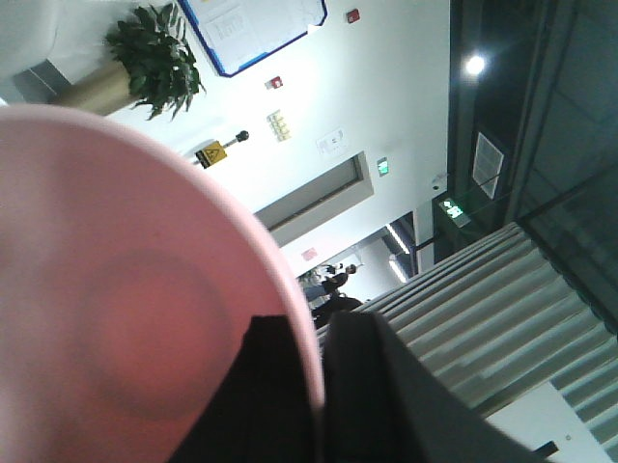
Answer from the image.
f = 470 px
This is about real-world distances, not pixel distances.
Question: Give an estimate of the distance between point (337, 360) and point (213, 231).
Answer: The straight-line distance between point (337, 360) and point (213, 231) is 57 mm.

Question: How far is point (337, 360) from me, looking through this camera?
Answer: Seen from the camera, point (337, 360) lies at a depth of 93 mm.

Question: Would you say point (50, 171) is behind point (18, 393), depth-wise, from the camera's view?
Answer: No

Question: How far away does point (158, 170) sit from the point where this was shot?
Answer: Point (158, 170) is at a depth of 118 mm.

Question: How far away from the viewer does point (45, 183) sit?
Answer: The range from the camera to point (45, 183) is 126 mm.

